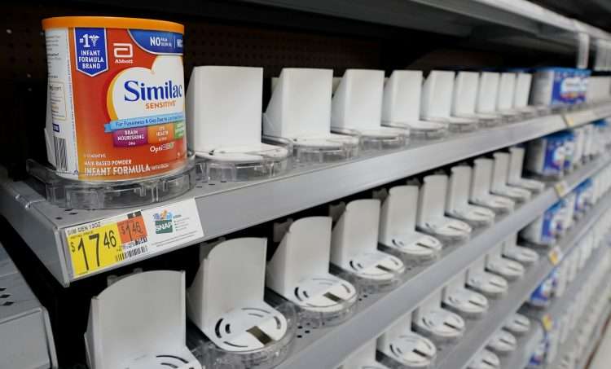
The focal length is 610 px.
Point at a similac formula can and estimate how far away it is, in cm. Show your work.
Pixel: (116, 98)
Edges: (104, 18), (125, 179)
Size in the image = sqrt((125 - 104)**2 + (179 - 18)**2) = 162 px
Actual size ~ 12.2 cm
Distance from the camera = focal length * actual size / size in the image = 610 * 12.2 / 162 = 45.9 cm
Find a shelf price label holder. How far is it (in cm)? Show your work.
Pixel: (131, 236)
Edges: (68, 254), (198, 217)
Size in the image = sqrt((198 - 68)**2 + (254 - 217)**2) = 135 px
Actual size ~ 10.2 cm
Distance from the camera = focal length * actual size / size in the image = 610 * 10.2 / 135 = 46.1 cm
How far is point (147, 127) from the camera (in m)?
0.47
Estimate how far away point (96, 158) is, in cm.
45.9
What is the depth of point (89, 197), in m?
0.47
